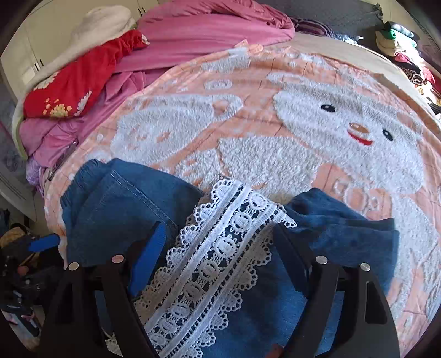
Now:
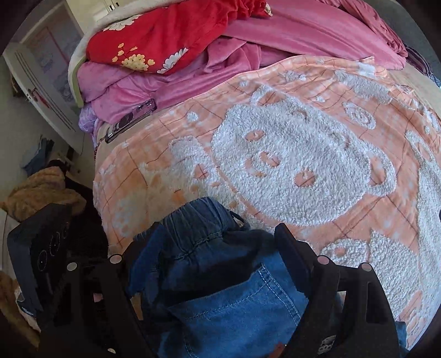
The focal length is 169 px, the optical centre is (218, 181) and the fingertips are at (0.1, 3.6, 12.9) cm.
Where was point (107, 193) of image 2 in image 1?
[52, 206]
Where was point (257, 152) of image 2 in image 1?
[134, 137]
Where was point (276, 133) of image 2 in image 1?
[145, 122]
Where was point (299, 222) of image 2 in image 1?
[159, 160]
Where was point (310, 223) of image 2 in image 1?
[165, 157]
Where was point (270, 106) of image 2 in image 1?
[145, 108]
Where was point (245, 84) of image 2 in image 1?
[131, 102]
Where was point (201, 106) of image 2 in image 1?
[103, 127]
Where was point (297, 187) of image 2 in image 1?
[157, 143]
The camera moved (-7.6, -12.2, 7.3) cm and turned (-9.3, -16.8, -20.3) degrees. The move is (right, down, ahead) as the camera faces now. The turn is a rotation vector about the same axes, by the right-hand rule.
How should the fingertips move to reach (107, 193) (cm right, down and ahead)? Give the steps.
Match in image 1: (52, 206)
Lens distortion: too large to triangulate
Estimated depth ≈ 23.9 cm
Right of the camera ≈ -18.8 cm
Down from the camera ≈ 2.0 cm
Offset = (right, down, depth) − fingertips = (-18.8, 2.0, 23.9) − (0.1, 3.6, 12.9) = (-18.9, -1.6, 11.0) cm
Is that point where the fingertips would close? no
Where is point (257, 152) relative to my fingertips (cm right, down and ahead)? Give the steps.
Match in image 1: (134, 137)
Lens distortion: too large to triangulate
Estimated depth ≈ 20.8 cm
Right of the camera = (x − centre x) × depth / focal length = (257 − 218) × 20.8 / 169 = 4.8 cm
Down from the camera = (y − centre y) × depth / focal length = (152 − 181) × 20.8 / 169 = -3.6 cm
Offset = (right, down, depth) − fingertips = (4.8, -3.6, 20.8) − (0.1, 3.6, 12.9) = (4.7, -7.2, 7.9) cm
Is that point where the fingertips would close? no
